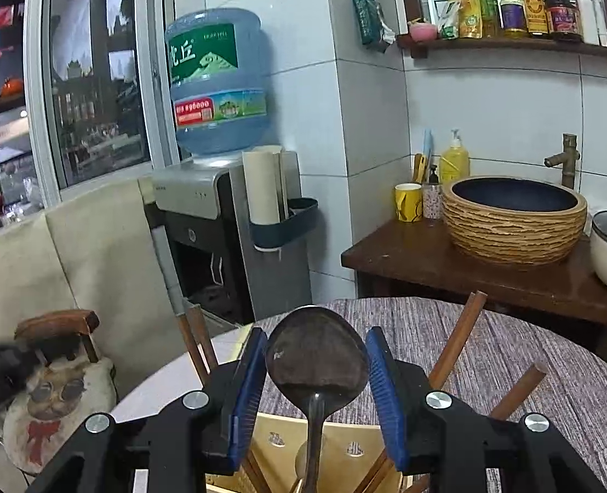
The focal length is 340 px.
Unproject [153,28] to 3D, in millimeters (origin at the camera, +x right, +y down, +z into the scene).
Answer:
(-477, -681, 818)

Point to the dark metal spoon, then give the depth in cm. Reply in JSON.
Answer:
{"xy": [316, 385], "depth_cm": 11.2}

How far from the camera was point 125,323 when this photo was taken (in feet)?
2.966

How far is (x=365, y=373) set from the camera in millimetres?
112

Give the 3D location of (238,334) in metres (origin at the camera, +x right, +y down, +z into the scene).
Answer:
(-0.112, 0.151, 0.557)

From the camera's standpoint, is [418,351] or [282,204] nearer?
[418,351]

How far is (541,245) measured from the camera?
1.823 feet

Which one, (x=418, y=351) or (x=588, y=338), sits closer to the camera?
(x=418, y=351)

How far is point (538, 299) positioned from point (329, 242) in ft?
1.875

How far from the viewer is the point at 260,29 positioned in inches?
30.20

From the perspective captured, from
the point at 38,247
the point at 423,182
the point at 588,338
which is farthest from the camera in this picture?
the point at 423,182

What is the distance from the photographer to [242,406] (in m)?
0.081

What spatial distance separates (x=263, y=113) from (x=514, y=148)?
0.744 metres

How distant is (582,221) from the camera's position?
542 mm

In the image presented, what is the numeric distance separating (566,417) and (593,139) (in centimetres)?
82.4

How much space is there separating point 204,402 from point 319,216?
865 mm

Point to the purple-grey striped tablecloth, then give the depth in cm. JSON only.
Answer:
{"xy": [562, 418], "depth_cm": 28.4}

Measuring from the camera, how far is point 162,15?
81.5 centimetres

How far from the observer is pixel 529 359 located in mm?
396
